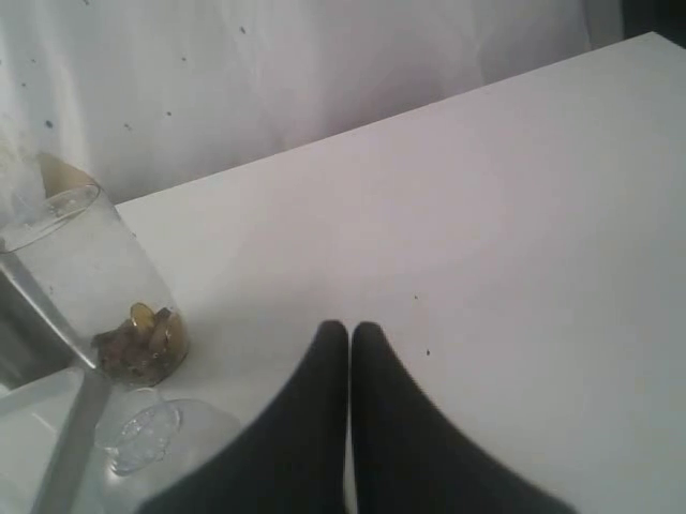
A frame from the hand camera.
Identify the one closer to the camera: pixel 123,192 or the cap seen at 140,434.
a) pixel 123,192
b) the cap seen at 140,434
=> b
